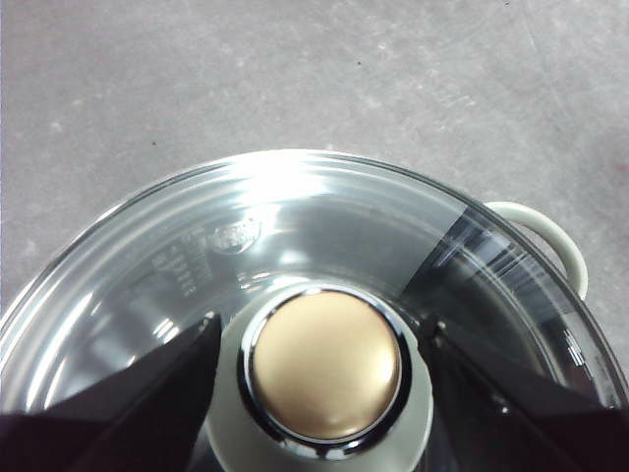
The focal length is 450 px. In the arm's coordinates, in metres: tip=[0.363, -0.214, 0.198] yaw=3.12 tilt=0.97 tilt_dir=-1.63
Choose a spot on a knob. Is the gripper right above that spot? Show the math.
Knob: at (324, 367)
Going straight down, the gripper lands at: (321, 327)
Offset right in the picture ≈ 0.000 m
Offset up in the picture ≈ -0.016 m
Picture right, in the arm's axes = (cos(yaw), sin(yaw)) = (cos(3.12), sin(3.12)) = (-1.000, 0.022)
Picture up, in the arm's axes = (-sin(yaw), cos(yaw)) = (-0.022, -1.000)
Move = offset right × picture right + offset up × picture up = 0.000 × (-1.000, 0.022) + (-0.016) × (-0.022, -1.000) = (0.000, 0.016) m
Goal = tip + move = (0.363, -0.214) + (0.000, 0.016) = (0.363, -0.198) m
Length of the move = √(0.000² + 0.016²) = 0.016 m
Lined up (within 0.02 m)? 0.016 < 0.02, so yes
